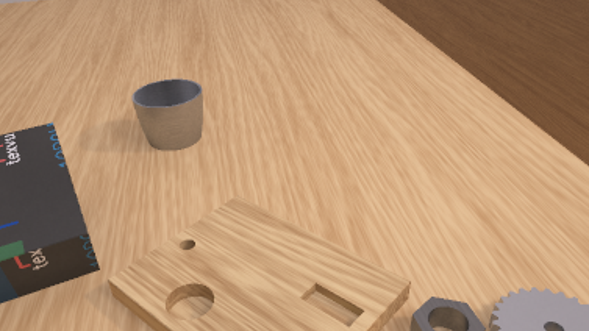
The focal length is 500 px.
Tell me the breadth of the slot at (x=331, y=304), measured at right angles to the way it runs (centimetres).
1.2 centimetres
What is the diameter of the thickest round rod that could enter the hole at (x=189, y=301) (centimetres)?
2.3 centimetres
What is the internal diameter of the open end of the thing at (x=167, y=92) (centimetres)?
4.9 centimetres
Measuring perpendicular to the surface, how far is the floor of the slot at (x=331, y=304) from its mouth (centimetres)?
0.6 centimetres
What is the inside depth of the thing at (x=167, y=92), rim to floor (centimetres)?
3.2 centimetres
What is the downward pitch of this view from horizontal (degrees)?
32°
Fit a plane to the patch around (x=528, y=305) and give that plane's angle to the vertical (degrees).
90°
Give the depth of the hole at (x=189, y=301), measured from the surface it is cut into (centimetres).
0.9 centimetres
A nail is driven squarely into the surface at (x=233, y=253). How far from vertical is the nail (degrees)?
0°
